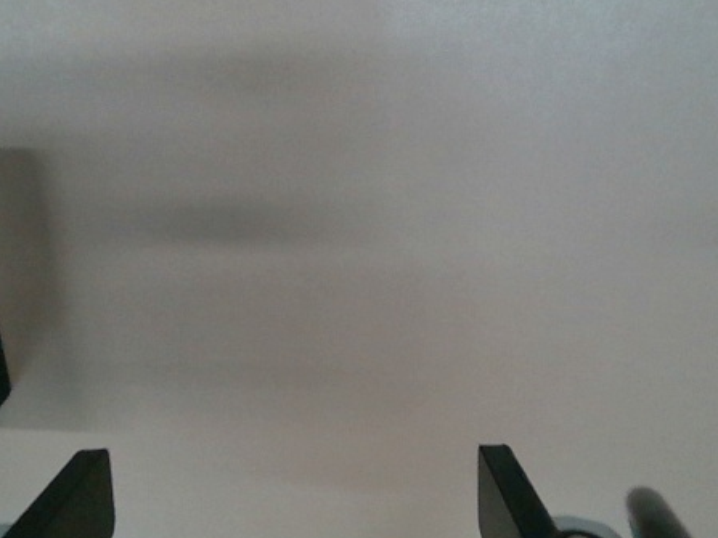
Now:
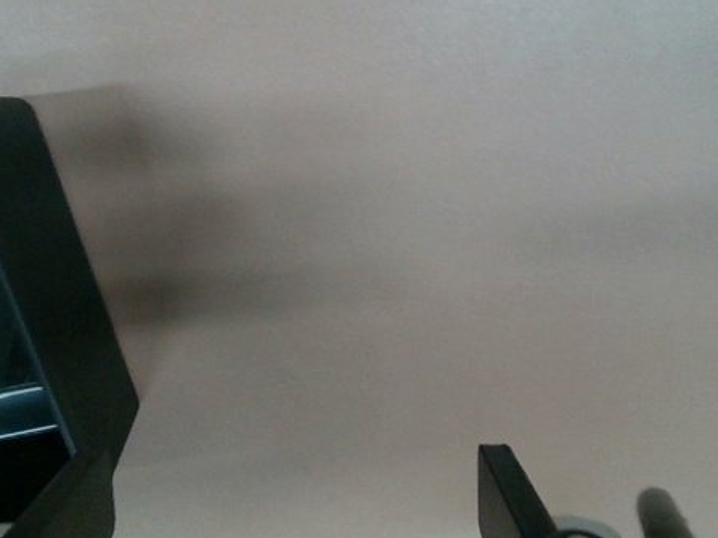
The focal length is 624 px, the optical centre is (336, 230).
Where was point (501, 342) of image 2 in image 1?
[316, 352]
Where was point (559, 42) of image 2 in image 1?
[368, 119]
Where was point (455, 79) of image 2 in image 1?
[283, 139]
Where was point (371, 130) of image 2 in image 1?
[216, 172]
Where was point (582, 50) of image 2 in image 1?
[386, 128]
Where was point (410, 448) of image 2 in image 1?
[241, 427]
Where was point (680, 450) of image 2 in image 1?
[461, 458]
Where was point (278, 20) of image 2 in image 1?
[145, 76]
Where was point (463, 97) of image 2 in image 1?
[289, 154]
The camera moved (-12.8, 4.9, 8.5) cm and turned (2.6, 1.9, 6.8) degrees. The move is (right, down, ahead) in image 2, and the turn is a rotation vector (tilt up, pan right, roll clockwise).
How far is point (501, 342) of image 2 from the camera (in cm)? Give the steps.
In image 1: (316, 352)
Lens distortion: small
Without the rotation = (316, 352) rotated by (-2.6, -1.9, -6.8) degrees = (311, 385)
Parallax in x = 311 - 501 = -190 px
Pixels from centre = 311 - 336 = -25 px
Depth = (focal length · move right - pixels from centre · move ahead) / parallax = (624 · (-12.8) - (-25) · 8.5) / (-190) = (-7987.2 - (-212.5)) / (-190) = -7774.7 / (-190) = 40.9 cm
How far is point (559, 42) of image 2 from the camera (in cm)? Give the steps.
In image 1: (368, 119)
Lens distortion: small
Without the rotation = (368, 119) rotated by (-2.6, -1.9, -6.8) degrees = (336, 146)
Parallax in x = 336 - 559 = -223 px
Pixels from centre = 336 - 336 = 0 px
Depth = (focal length · move right - pixels from centre · move ahead) / parallax = (624 · (-12.8) - 0 · 8.5) / (-223) = (-7987.2 - 0) / (-223) = -7987.2 / (-223) = 35.8 cm
